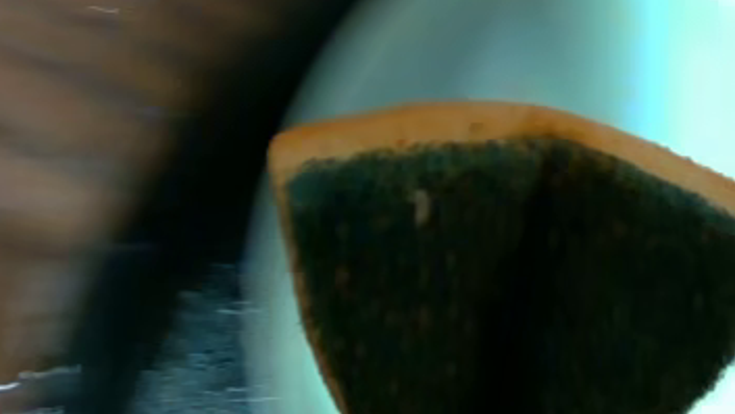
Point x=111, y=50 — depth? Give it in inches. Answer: approximately 5.8in
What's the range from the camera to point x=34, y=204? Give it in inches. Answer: approximately 5.8in
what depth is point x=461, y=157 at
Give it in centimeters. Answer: approximately 6.9cm
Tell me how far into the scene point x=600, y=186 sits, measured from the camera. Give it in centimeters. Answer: approximately 6.7cm
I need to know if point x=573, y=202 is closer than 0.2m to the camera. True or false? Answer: true
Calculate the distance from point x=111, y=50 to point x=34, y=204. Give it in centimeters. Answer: approximately 3.4cm
